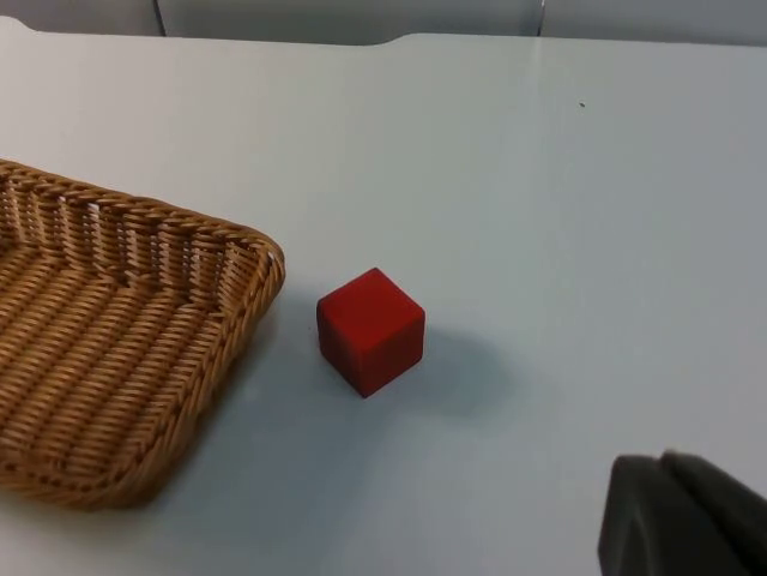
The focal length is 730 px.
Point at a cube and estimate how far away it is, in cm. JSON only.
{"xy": [370, 331], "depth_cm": 44.1}
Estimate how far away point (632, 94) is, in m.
0.697
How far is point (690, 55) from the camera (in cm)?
74.2
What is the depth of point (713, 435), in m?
0.453
